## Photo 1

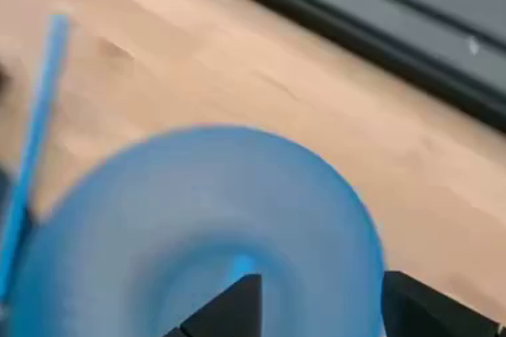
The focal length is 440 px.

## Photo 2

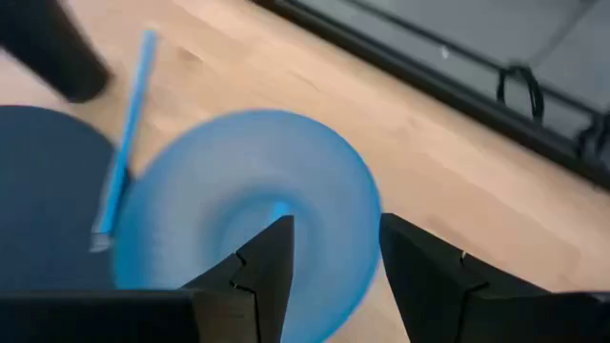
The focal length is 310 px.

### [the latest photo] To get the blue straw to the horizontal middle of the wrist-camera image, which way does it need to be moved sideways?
right

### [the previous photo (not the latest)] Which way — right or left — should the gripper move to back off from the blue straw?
right

